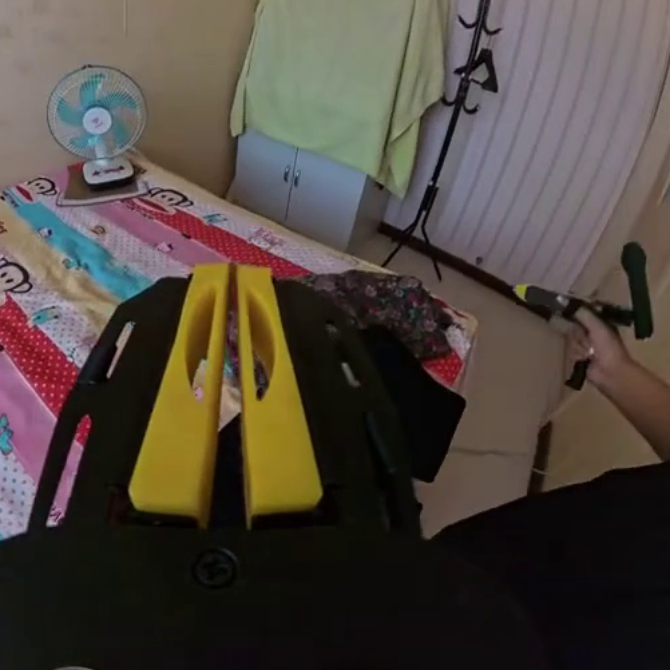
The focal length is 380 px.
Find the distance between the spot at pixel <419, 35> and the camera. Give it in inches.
About 60.1 inches from the camera.

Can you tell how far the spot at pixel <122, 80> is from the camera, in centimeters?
It's roughly 99.2 centimeters from the lens.

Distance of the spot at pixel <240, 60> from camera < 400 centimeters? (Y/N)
Y

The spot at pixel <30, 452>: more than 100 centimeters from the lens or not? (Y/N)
N

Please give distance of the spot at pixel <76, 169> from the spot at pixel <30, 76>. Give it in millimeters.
It comes to 480 millimeters.

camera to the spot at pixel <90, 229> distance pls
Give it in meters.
It's about 1.061 meters away.

